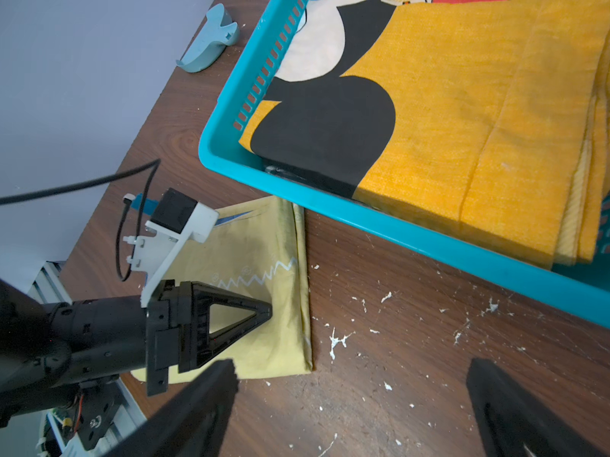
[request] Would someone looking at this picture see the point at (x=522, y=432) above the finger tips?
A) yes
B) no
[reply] B) no
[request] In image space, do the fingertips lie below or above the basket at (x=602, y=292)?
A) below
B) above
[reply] A) below
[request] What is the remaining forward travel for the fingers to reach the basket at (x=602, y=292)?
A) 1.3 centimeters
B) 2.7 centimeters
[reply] B) 2.7 centimeters
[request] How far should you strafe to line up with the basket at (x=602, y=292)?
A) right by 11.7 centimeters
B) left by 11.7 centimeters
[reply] A) right by 11.7 centimeters
